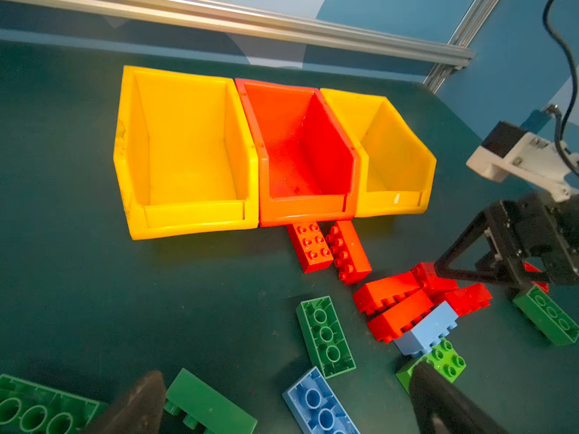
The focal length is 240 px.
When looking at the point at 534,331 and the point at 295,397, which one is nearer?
the point at 295,397

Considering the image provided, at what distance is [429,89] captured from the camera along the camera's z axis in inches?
28.11

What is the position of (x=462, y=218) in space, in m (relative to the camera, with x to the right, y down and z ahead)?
(0.284, 0.005, 0.409)

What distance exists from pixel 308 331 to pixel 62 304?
0.685 ft

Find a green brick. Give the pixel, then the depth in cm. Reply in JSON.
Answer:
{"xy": [209, 406], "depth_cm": 15.3}

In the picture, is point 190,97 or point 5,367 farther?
point 190,97

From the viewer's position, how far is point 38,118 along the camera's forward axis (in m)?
0.295

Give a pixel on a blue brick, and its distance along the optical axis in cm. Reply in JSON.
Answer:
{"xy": [319, 406], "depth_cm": 18.5}

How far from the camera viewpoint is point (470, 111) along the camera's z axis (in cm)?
67.5

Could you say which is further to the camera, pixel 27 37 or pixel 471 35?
pixel 471 35

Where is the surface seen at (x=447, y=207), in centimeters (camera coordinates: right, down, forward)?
(26.1, -1.2, 41.4)

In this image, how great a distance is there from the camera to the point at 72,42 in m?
0.396

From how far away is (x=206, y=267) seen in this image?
0.241 meters

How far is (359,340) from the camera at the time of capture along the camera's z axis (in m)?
0.241

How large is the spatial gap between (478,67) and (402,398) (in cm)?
76.6

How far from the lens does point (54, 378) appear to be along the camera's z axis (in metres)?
0.161

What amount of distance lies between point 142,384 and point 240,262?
18.0cm

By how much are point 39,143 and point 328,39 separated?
19.89 inches

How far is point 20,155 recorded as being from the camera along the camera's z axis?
0.260 meters
